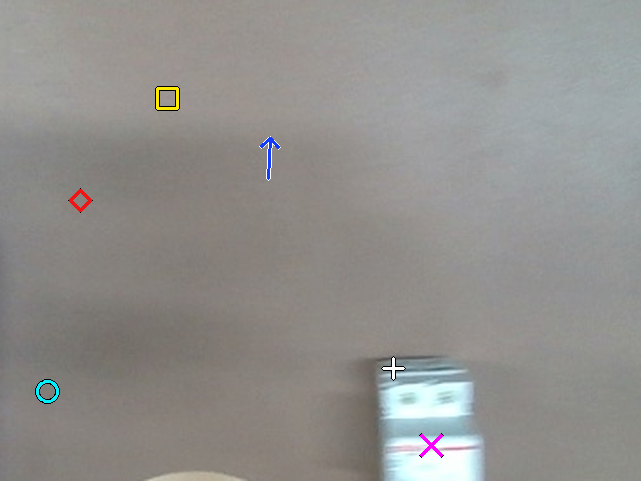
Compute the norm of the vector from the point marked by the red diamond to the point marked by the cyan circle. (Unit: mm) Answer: 113
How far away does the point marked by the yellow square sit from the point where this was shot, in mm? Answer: 337
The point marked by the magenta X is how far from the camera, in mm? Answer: 293
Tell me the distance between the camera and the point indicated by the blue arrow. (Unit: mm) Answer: 338
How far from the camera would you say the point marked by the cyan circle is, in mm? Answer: 364
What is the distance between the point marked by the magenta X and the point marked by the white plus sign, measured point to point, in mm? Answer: 52
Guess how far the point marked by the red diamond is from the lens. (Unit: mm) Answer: 346
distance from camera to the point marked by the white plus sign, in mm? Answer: 337
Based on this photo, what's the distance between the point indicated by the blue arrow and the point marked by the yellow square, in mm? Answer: 55
